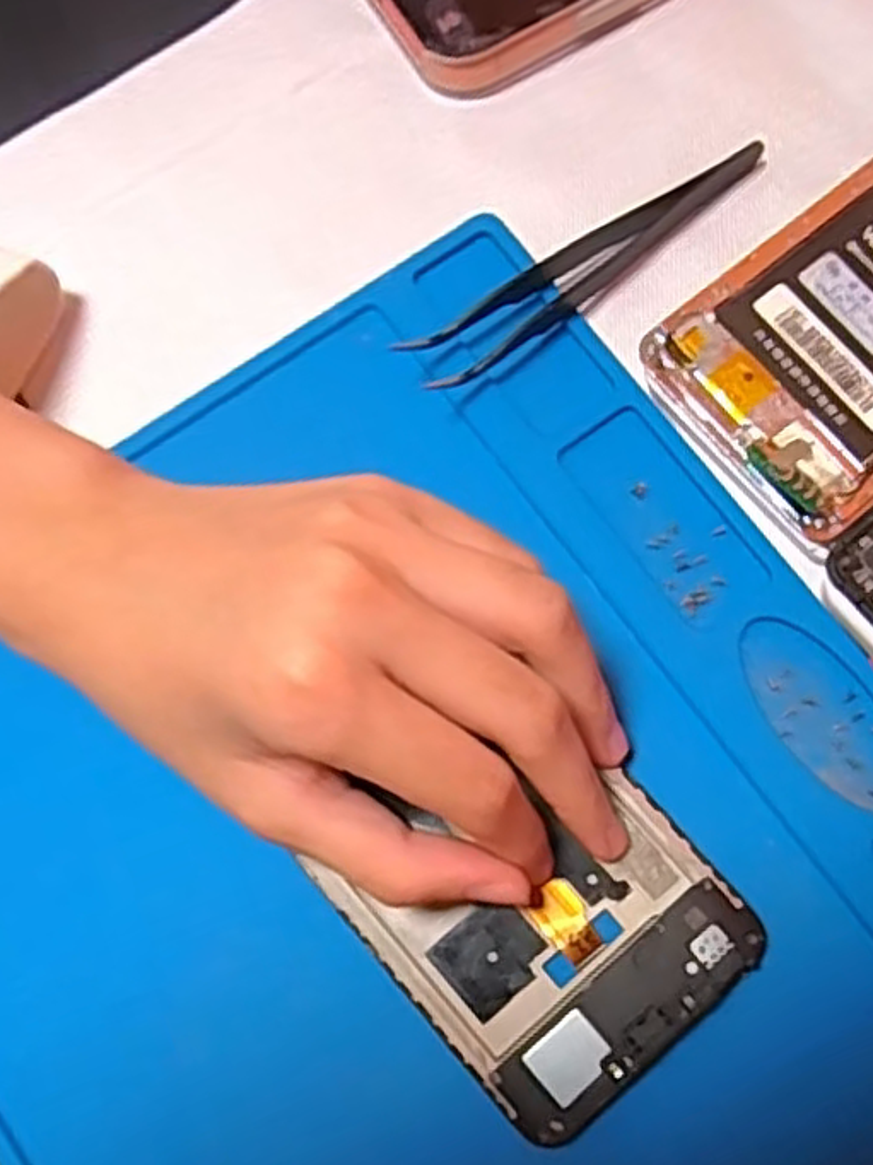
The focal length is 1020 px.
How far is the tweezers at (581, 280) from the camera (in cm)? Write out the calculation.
Edges: (402, 351), (762, 141)
Real size parallel to the image plane ≈ 11.0 cm
Size in the image = sqrt((762 - 402)^2 + (351 - 141)^2) = 417 px
Depth = focal length * real size / size in the image = 1020 * 11.0 / 417 = 26.9 cm
